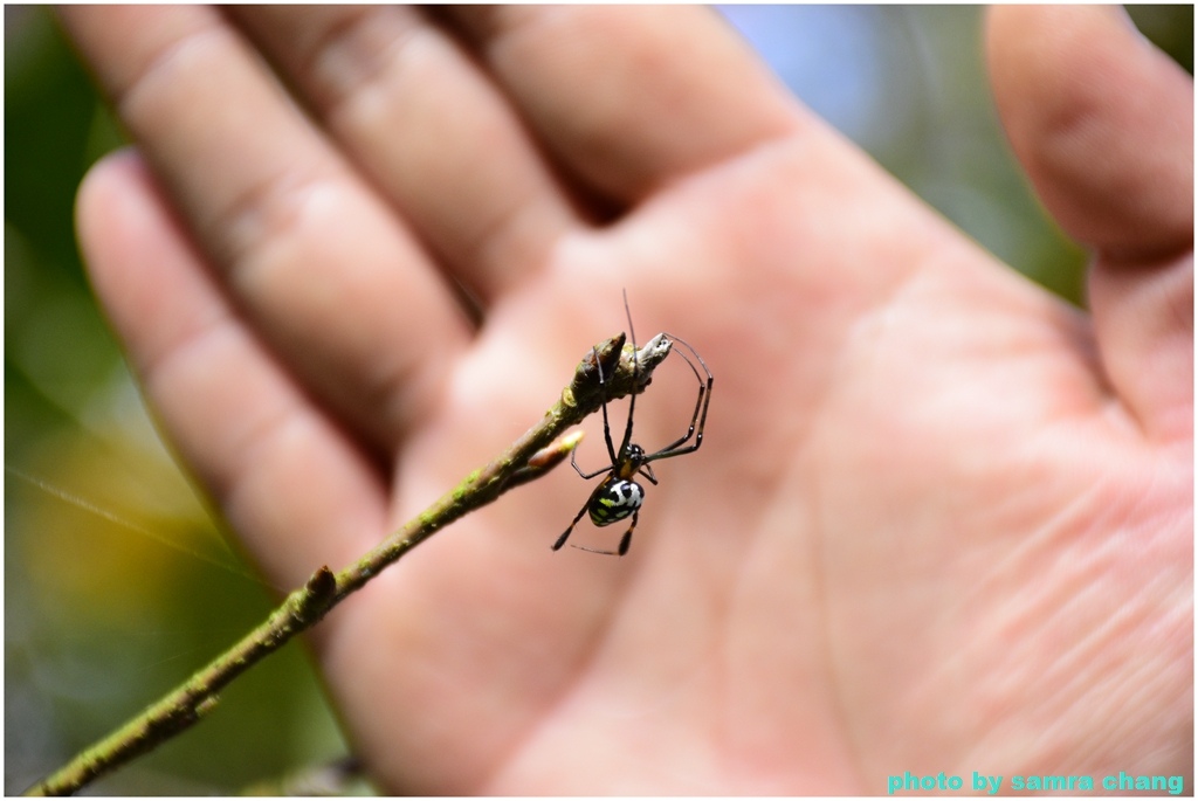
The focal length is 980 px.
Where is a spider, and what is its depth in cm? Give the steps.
Location: (633, 455)
Endpoints: (590, 551), (686, 343)
Size in the image = √((686 - 590)² + (551 - 343)²) = 229 px
True size ≈ 2.8 cm
Distance = focal length × true size / size in the image = 980 × 2.8 / 229 = 12.0 cm
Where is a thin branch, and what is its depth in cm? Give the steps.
Location: (358, 573)
Endpoints: (33, 794), (669, 344)
Size in the image = √((669 - 33)² + (794 - 344)²) = 779 px
True size ≈ 7.0 cm
Distance = focal length × true size / size in the image = 980 × 7.0 / 779 = 8.8 cm
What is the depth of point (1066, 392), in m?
0.170
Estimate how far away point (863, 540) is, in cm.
17.1
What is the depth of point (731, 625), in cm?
17.5
